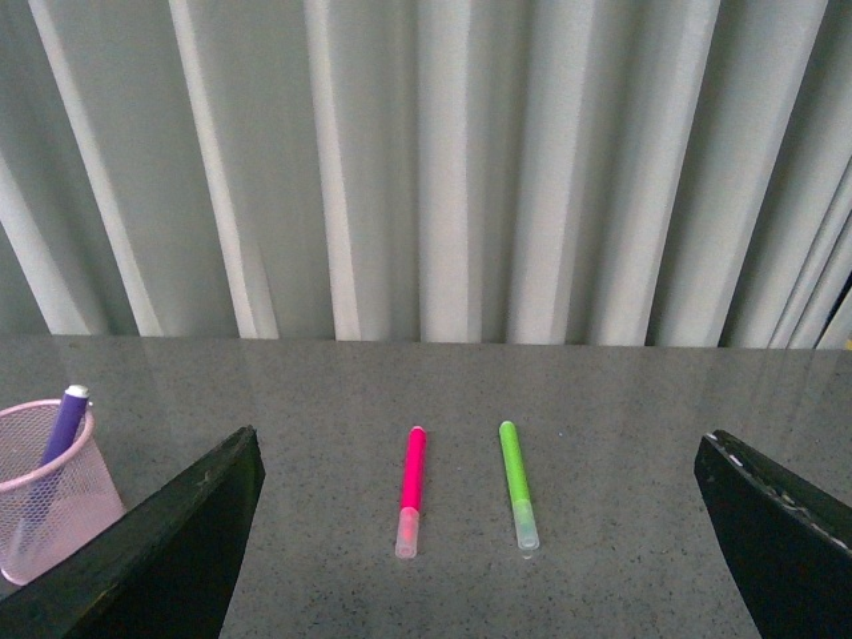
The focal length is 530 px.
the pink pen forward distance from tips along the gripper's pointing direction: 265mm
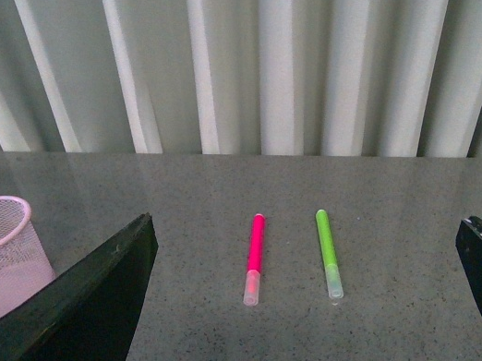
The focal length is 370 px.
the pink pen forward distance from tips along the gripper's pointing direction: 244mm
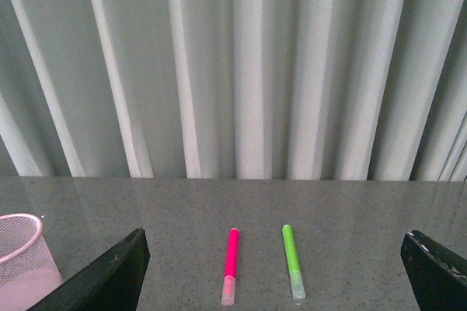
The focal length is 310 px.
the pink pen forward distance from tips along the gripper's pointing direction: 225mm
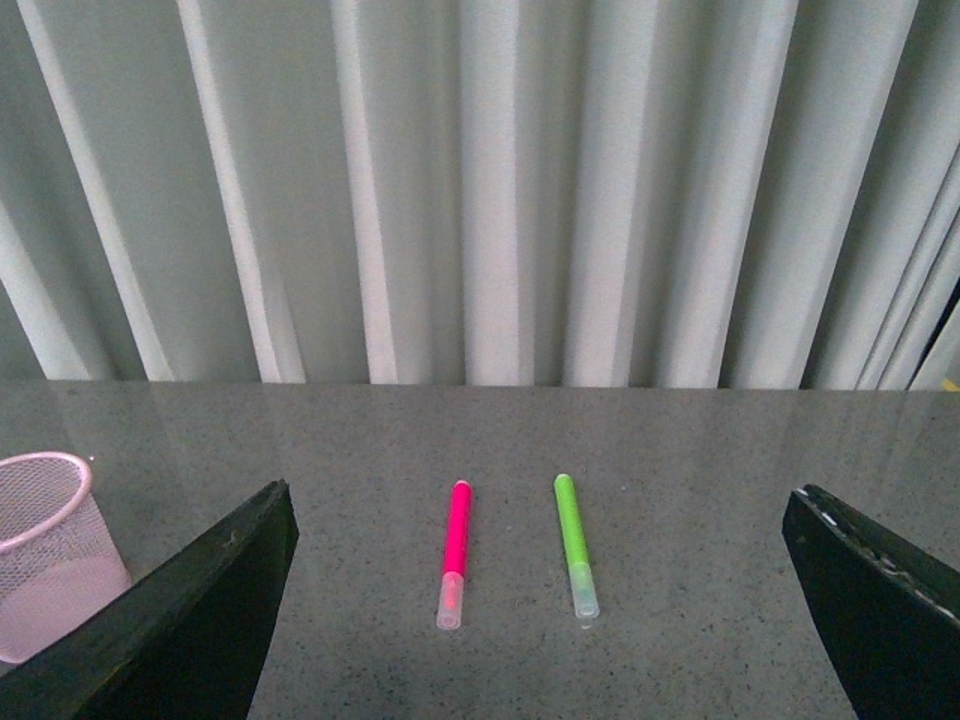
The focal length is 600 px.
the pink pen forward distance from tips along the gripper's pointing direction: 255mm
